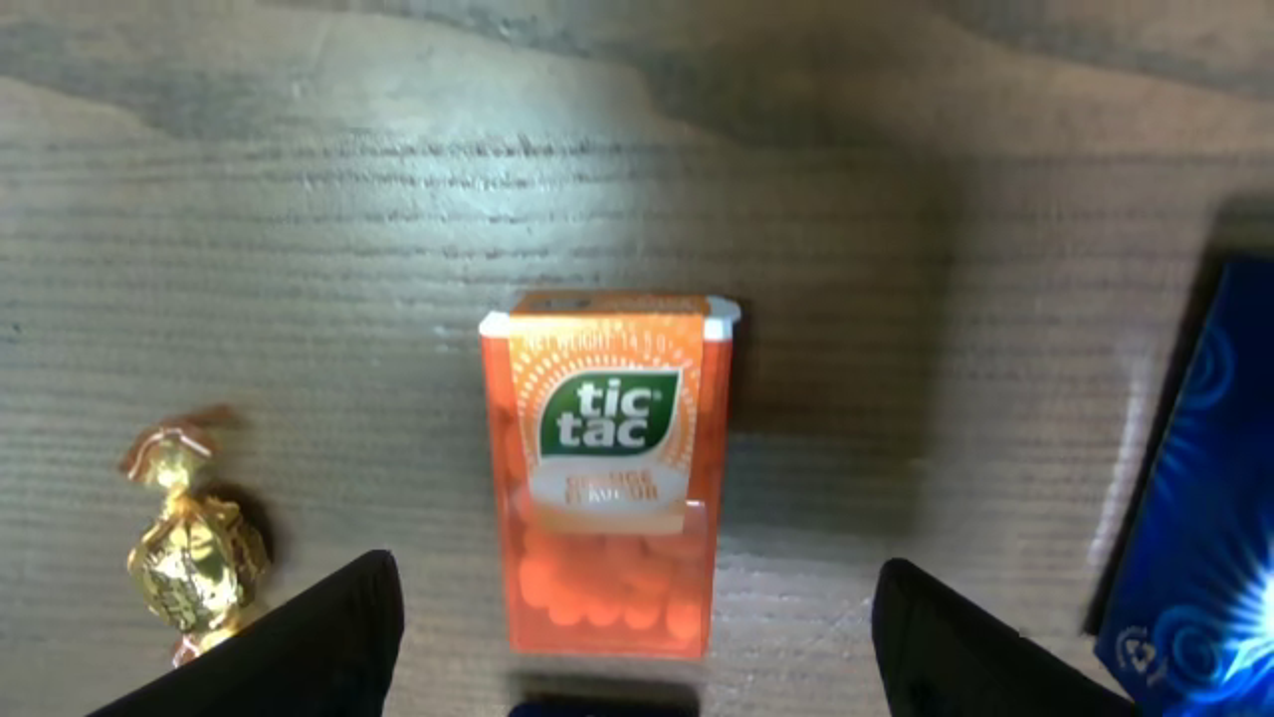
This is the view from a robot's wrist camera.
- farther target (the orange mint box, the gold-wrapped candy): the gold-wrapped candy
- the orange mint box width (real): 0.037 metres
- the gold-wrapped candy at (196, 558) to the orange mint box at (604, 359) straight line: 0.087 metres
